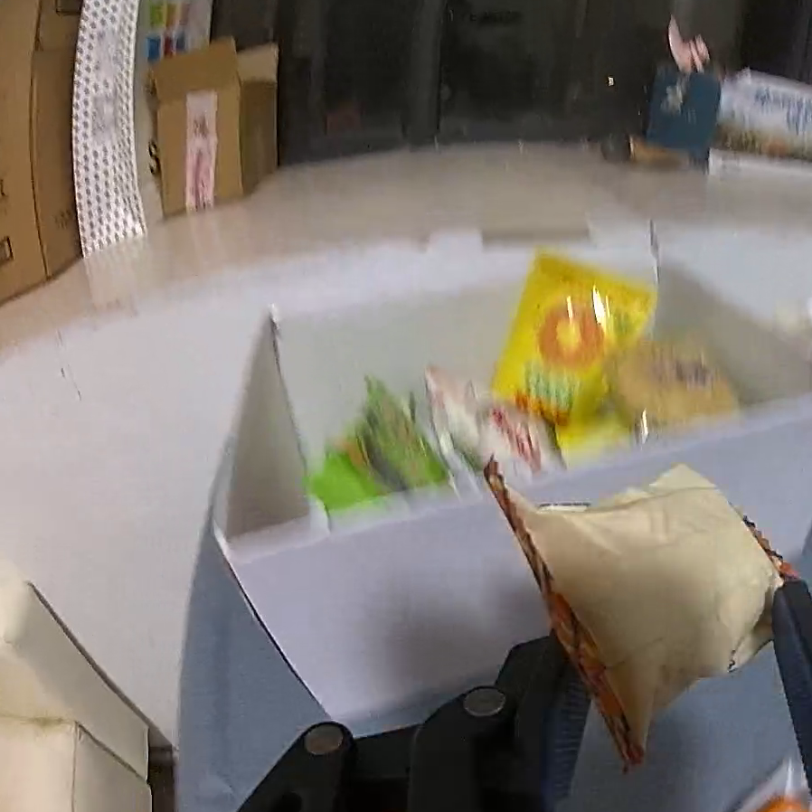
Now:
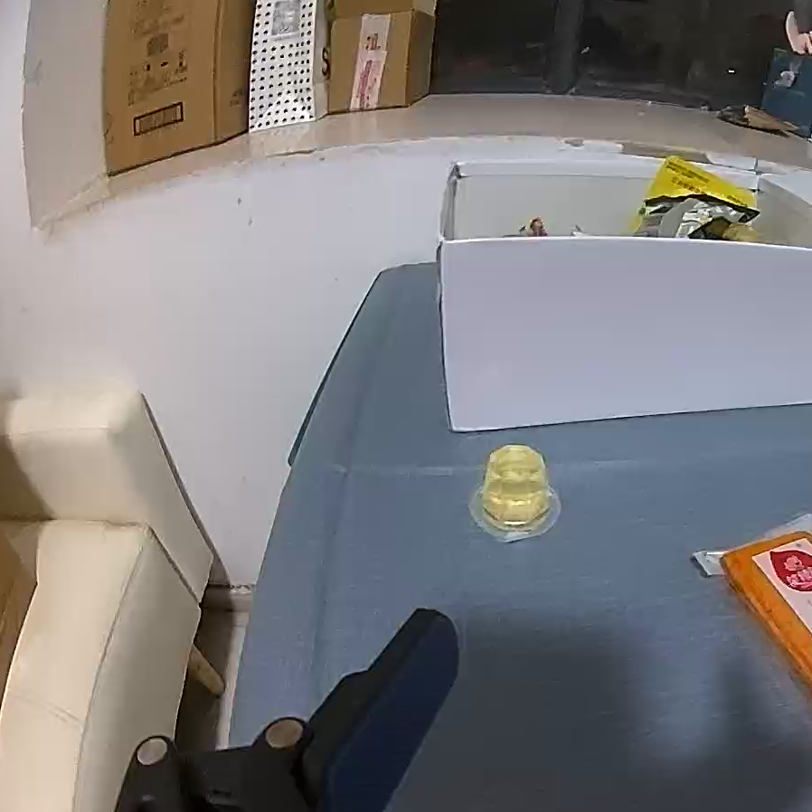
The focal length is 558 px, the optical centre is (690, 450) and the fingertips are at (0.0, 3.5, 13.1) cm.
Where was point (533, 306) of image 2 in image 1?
[376, 602]
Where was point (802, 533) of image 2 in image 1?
[783, 800]
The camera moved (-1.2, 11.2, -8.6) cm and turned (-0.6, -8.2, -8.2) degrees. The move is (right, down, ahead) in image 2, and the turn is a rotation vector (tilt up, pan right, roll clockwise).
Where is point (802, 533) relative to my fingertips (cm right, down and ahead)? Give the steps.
Match in image 1: (783, 800)
Lens distortion: too large to triangulate
Depth ≈ 28.3 cm
Right of the camera ≈ 5.8 cm
Down from the camera ≈ 4.3 cm
Offset = (right, down, depth) − fingertips = (5.8, 4.3, 28.3) − (0.0, 3.5, 13.1) = (5.8, 0.8, 15.2) cm
Between the fingers? no
